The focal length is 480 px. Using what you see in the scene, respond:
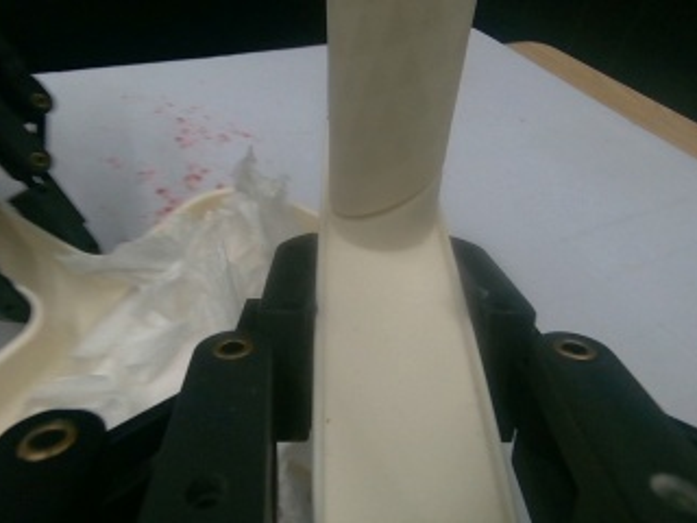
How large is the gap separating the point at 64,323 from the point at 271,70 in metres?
0.26

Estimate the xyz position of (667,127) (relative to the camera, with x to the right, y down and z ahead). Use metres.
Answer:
(0.255, -0.107, 0.382)

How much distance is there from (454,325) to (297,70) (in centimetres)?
33.4

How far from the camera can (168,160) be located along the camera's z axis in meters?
0.27

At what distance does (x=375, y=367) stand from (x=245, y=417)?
0.03 metres

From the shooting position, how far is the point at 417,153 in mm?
94

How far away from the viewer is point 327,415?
7.1cm

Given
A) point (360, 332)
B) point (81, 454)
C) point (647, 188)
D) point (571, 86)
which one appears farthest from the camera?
point (571, 86)

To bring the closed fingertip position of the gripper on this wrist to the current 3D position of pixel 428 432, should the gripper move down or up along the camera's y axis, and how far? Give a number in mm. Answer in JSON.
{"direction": "down", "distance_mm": 18}

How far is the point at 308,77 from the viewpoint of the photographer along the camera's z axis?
363 mm

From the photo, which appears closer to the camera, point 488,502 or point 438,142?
point 488,502

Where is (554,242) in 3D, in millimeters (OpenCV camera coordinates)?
(106, -10, 247)

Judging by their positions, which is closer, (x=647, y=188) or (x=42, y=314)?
(x=42, y=314)

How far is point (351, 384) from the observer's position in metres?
0.07

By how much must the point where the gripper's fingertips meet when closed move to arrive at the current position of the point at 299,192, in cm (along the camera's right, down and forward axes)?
(-3.3, -4.4, 14.5)

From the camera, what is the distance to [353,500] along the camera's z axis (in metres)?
0.06

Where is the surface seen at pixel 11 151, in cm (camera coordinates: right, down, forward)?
(-12.4, -4.1, 17.0)

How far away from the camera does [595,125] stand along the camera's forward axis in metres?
0.34

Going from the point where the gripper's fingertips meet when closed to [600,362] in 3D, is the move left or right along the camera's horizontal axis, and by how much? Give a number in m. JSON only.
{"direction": "right", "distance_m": 0.030}

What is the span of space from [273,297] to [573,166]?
0.908 feet

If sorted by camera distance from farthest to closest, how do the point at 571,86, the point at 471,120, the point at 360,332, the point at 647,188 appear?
the point at 571,86 → the point at 471,120 → the point at 647,188 → the point at 360,332

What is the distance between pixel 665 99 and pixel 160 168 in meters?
1.56

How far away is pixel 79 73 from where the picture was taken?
0.34 metres

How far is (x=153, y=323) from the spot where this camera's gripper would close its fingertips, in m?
0.10

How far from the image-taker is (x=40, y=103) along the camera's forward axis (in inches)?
7.06

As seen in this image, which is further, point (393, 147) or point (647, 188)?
point (647, 188)
